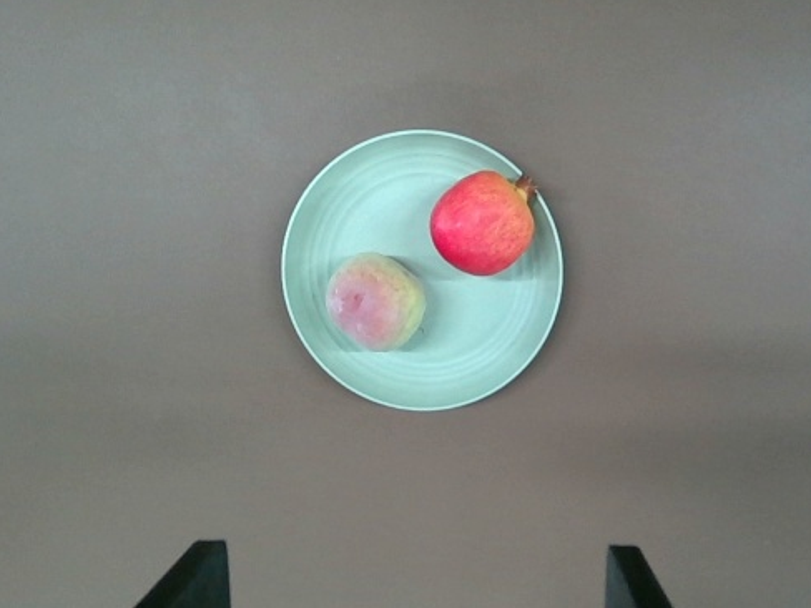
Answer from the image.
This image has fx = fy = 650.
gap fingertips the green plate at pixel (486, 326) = 15.1 in.
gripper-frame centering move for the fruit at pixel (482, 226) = 1.0 in right / 3.7 in up.
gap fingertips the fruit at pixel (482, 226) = 12.7 in.
